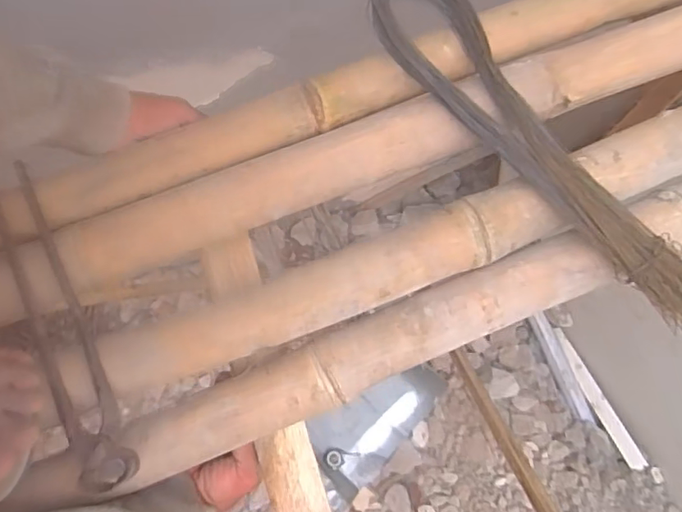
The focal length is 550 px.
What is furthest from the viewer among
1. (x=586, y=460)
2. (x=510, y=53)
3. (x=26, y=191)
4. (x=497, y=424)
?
(x=586, y=460)

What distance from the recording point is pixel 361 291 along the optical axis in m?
0.494

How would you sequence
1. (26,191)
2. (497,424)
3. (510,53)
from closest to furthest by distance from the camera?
(26,191) → (510,53) → (497,424)

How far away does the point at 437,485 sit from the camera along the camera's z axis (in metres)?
2.206

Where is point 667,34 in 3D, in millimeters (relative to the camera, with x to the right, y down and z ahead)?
(306, -211, 552)

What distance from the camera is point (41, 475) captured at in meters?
0.464

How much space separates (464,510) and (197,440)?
1962mm

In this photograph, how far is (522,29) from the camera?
0.545 metres

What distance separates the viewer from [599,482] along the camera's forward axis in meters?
2.197

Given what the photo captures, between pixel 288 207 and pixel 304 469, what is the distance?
250 millimetres

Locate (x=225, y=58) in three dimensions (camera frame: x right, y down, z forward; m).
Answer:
(-0.214, -0.363, 0.968)

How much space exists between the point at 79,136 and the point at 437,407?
2.038 m

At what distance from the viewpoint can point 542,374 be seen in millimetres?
2400

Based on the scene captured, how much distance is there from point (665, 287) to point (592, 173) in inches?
4.36

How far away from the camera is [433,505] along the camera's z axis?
2197 mm

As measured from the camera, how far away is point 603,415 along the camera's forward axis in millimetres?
2246

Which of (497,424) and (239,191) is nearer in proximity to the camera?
(239,191)

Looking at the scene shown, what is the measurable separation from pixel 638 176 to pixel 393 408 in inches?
73.58

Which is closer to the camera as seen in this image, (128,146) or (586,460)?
(128,146)

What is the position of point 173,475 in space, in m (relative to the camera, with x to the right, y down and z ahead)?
(-0.154, 0.198, 0.500)

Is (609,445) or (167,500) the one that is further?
(609,445)

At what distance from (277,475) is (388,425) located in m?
1.792

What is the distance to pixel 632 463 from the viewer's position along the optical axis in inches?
85.83
